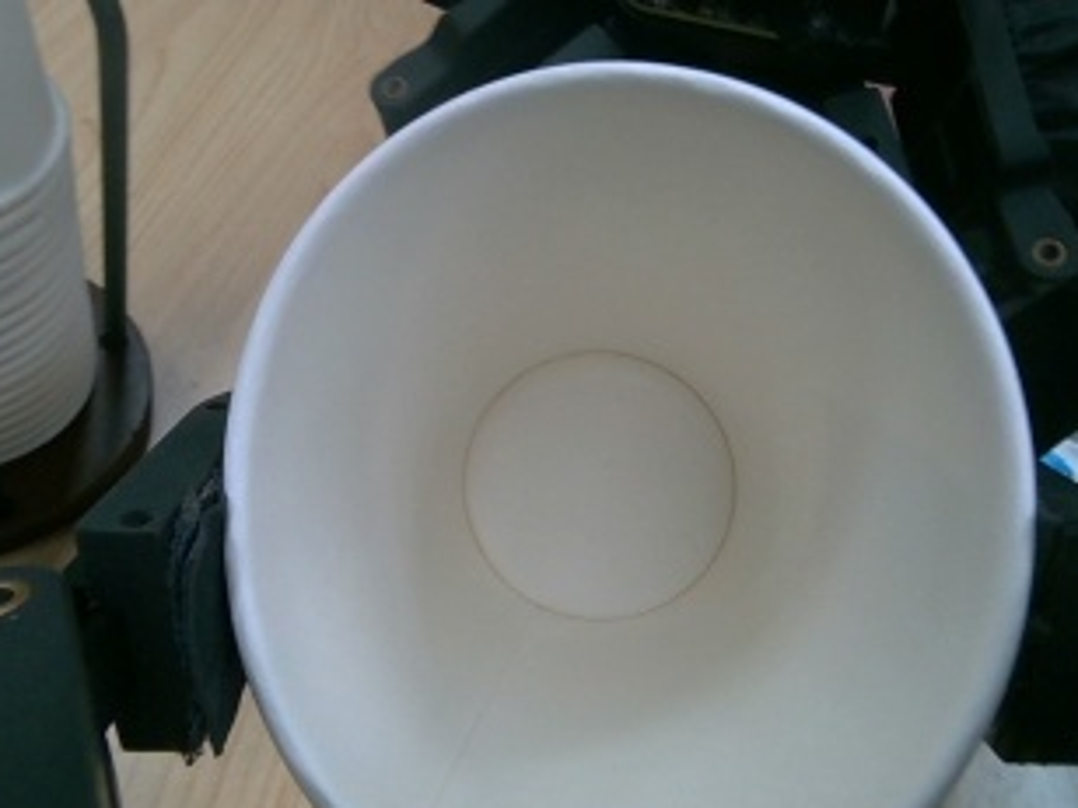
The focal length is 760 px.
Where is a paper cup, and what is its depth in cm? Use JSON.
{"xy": [621, 456], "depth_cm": 10.7}
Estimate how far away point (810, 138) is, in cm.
6.8
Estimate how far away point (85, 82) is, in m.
0.321
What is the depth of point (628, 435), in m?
0.106
